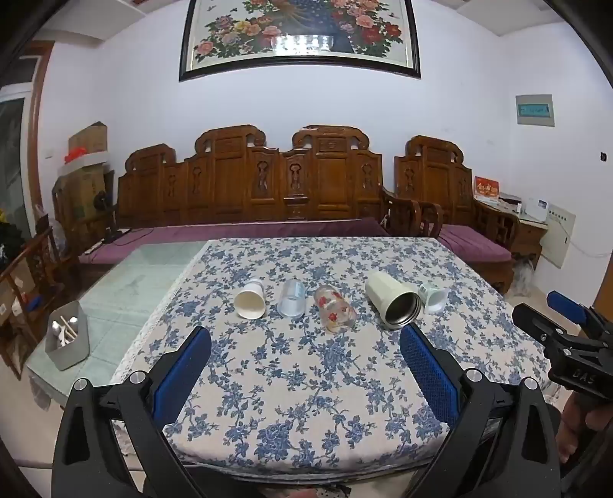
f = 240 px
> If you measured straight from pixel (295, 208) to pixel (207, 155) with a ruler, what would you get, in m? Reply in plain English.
The Euclidean distance from pixel (295, 208) to pixel (207, 155) measures 0.75 m.
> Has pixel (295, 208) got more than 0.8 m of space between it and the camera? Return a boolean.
true
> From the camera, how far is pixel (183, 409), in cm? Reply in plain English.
From the lens, pixel (183, 409) is about 28 cm away.
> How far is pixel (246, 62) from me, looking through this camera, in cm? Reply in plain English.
Pixel (246, 62) sits 120 cm from the camera.
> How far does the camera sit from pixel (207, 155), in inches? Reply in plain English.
The depth of pixel (207, 155) is 57 in.
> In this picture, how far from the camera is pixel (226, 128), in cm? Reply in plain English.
Pixel (226, 128) lies at roughly 140 cm from the camera.
